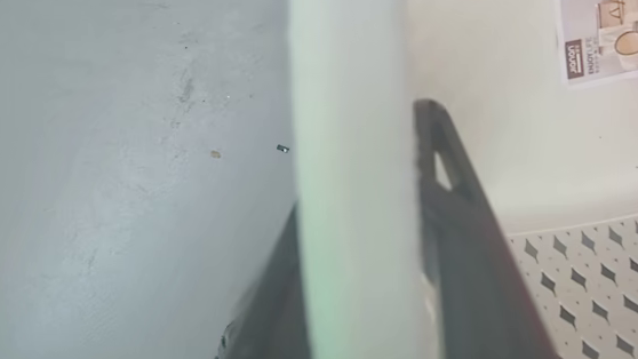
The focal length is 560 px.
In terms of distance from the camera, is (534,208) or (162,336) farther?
(162,336)

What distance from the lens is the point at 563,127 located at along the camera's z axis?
23.7 centimetres

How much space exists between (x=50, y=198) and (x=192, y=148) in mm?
122

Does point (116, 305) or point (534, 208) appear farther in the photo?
point (116, 305)

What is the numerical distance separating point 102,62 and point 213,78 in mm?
88

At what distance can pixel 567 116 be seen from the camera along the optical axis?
23.5 cm

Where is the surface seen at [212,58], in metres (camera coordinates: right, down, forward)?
(-0.086, -0.098, 0.459)

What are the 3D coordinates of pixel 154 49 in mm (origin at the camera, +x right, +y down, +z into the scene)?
(-131, -105, 461)

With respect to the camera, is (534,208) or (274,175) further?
(274,175)

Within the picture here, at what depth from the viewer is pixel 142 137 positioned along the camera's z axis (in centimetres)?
48.0

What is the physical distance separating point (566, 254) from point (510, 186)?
38 millimetres

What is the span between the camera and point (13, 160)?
0.492 metres

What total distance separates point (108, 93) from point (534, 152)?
35.6 centimetres

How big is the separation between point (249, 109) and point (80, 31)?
146 millimetres

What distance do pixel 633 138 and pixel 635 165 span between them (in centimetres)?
1.3

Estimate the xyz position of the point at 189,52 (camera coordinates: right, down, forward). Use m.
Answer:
(-0.104, -0.103, 0.459)

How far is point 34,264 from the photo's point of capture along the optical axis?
0.516 metres

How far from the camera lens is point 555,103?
0.233 meters

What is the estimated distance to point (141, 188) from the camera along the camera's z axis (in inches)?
19.41

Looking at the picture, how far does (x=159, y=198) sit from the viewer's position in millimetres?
495

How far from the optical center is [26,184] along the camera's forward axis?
49.7 cm
